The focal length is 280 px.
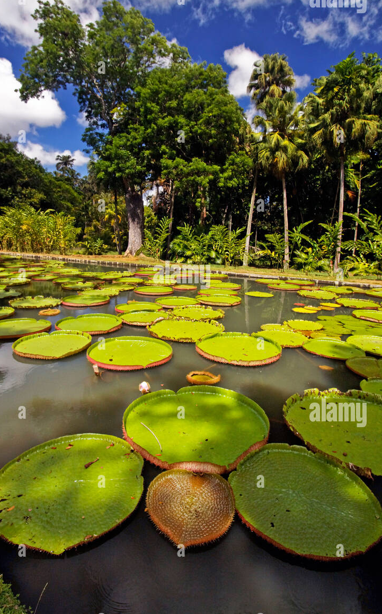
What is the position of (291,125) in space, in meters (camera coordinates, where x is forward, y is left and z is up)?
(13.61, -4.87, 8.83)

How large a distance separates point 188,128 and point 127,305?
11332 mm

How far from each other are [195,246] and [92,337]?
32.4ft

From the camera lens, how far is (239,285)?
801 centimetres

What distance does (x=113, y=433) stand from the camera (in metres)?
2.05

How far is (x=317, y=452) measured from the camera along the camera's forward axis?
180 cm

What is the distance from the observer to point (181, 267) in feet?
38.2

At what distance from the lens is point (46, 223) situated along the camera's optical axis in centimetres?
1367

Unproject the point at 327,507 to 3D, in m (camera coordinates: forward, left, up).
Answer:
(1.44, -0.67, -0.99)

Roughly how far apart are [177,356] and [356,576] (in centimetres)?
239

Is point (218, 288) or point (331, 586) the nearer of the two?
point (331, 586)

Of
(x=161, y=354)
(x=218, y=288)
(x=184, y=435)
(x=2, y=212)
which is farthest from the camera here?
(x=2, y=212)

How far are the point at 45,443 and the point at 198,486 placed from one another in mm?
999

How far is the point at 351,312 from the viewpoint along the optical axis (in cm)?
554

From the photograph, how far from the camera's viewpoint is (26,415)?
89.1 inches

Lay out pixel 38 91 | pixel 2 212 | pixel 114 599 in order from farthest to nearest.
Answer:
pixel 2 212 → pixel 38 91 → pixel 114 599

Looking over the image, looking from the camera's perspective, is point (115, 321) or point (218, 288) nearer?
point (115, 321)

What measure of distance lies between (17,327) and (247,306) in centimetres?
420

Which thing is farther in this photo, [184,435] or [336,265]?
[336,265]

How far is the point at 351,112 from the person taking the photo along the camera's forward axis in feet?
37.3

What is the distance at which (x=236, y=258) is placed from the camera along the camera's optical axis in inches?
507

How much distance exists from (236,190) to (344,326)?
48.9ft

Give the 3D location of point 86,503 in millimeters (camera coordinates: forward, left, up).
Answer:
(1411, 526, -978)
